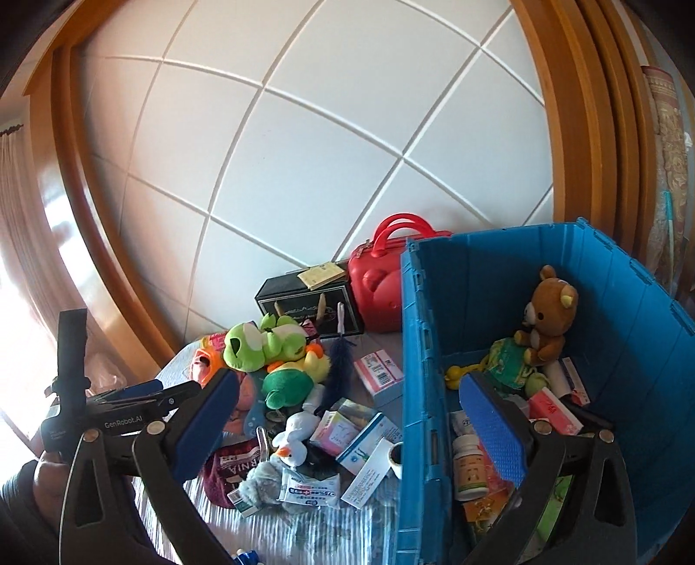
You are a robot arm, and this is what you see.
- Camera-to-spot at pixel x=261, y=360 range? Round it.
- 0.57 meters
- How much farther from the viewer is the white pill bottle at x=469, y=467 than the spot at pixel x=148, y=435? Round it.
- 0.23 meters
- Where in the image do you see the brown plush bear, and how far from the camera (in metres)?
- x=548, y=313, 0.39 meters
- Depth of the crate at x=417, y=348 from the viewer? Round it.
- 0.27 meters
